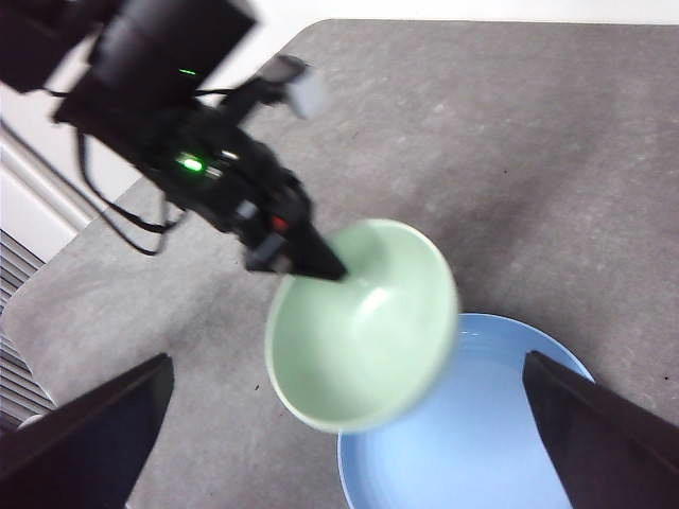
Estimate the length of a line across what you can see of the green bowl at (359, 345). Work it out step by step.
Physical span ~ 14.1 cm
Edge pixels: (282, 400), (442, 258)
Span in the image = sqrt((442 - 282)**2 + (400 - 258)**2) = 214 px
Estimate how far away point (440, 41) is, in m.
0.776
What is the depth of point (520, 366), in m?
0.394
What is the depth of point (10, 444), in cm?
8.0
